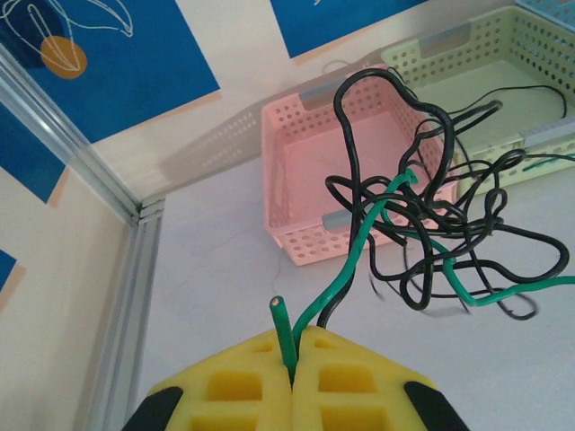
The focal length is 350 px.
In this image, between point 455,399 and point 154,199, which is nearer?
point 455,399

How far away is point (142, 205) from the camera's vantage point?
2.300ft

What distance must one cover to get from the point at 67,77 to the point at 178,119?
0.561ft

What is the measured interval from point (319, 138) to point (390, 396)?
1.860ft

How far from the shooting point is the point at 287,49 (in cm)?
55.7

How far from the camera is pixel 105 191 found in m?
0.649

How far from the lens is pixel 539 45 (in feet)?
1.623

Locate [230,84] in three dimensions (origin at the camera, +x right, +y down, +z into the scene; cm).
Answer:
(-9.5, -21.5, 58.1)

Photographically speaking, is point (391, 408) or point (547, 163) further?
point (547, 163)

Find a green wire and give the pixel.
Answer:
(351, 269)

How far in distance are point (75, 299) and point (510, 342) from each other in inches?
21.13

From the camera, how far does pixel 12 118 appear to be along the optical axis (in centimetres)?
50.6

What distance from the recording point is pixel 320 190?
51.6 centimetres

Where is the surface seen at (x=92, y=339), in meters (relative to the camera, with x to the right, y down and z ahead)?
(-0.282, 0.180, 0.505)

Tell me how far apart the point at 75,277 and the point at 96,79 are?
11.95 inches

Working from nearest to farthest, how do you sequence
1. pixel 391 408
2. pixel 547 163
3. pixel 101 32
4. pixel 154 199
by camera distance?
pixel 391 408 < pixel 547 163 < pixel 101 32 < pixel 154 199

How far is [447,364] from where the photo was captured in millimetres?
314

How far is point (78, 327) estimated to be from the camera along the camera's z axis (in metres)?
0.490
